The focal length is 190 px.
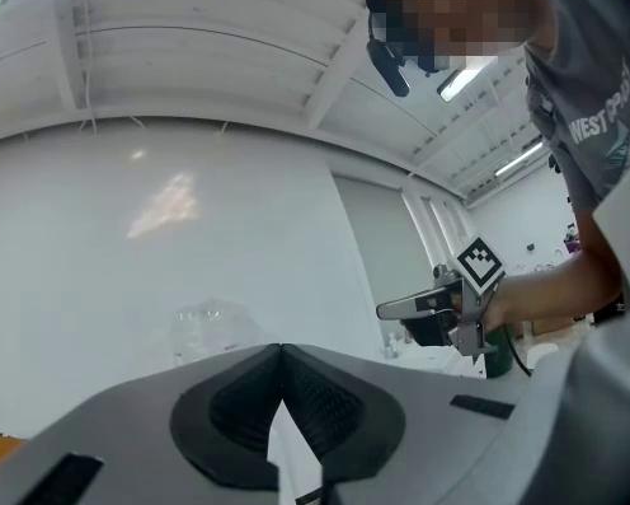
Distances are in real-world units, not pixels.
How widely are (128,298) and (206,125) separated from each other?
1.304 meters

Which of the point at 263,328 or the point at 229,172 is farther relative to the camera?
the point at 229,172

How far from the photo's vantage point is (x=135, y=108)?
2.345ft

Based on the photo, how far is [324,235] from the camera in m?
1.290

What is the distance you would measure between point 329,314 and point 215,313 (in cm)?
69.6

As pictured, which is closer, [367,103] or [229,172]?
[229,172]

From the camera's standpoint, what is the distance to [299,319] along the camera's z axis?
978 mm

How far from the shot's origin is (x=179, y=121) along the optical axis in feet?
3.374

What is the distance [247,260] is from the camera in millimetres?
951

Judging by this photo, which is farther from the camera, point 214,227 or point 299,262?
point 299,262

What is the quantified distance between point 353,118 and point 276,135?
2.519 feet

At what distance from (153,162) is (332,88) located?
52.32 inches

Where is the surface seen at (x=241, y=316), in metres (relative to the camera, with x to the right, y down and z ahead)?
(-0.250, 0.225, 0.616)

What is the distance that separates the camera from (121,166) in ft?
2.346

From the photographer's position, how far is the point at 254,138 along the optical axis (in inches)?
52.18

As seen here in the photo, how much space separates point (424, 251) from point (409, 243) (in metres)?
0.332

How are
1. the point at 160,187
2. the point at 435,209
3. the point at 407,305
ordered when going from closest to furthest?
the point at 407,305
the point at 160,187
the point at 435,209

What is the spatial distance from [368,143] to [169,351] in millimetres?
2367

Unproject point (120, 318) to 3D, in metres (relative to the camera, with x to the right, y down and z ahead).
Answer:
(-0.806, 0.289, 0.535)

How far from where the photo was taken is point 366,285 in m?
1.326

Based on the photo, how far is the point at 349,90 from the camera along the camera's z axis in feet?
4.347

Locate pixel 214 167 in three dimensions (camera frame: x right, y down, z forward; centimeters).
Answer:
(-62.5, -54.8, 104.4)

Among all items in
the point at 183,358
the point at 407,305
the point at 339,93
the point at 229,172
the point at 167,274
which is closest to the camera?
the point at 407,305
